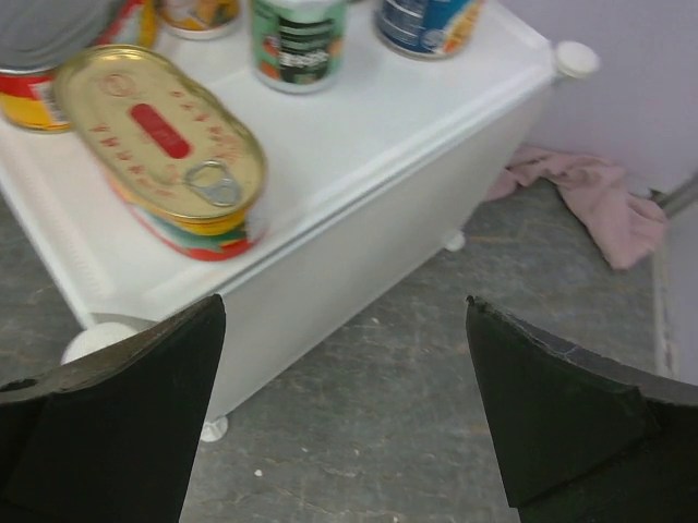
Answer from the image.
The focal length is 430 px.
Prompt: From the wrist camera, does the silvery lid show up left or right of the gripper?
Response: left

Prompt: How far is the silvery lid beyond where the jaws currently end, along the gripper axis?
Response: ~17.9 cm

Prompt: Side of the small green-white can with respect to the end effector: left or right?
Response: left

